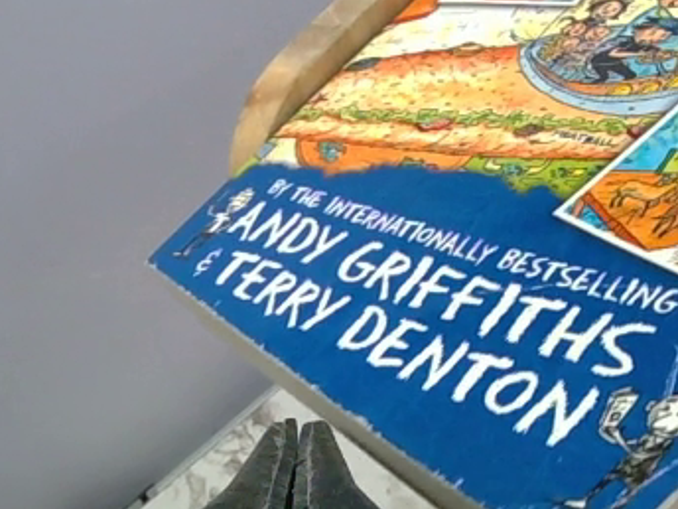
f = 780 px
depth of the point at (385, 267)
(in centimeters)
14.2 cm
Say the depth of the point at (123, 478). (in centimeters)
77.9 cm
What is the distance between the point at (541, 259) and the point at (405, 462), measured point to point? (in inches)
1.5 in
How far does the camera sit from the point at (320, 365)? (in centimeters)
13.3 cm
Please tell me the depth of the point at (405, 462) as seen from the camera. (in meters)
0.115 m
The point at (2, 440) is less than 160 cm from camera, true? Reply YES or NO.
YES
